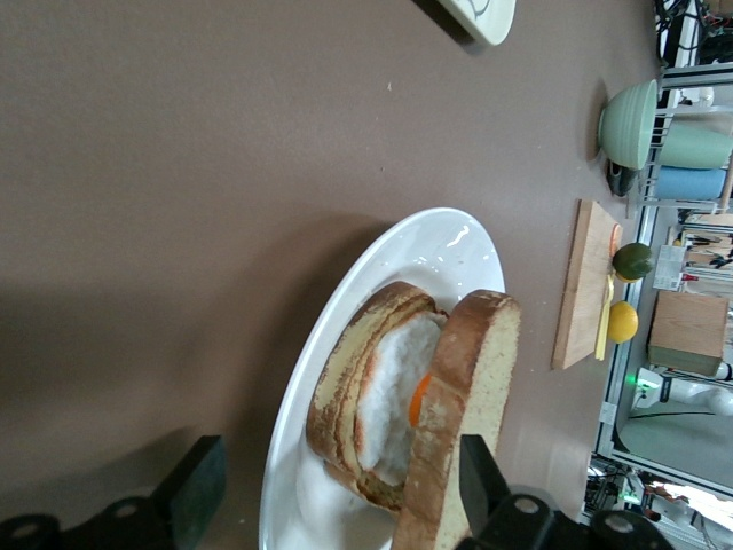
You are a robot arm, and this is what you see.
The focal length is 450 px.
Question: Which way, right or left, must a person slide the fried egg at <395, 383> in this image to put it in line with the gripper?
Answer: left

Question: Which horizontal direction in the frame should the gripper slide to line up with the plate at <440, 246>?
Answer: right

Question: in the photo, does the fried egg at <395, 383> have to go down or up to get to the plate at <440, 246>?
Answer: up

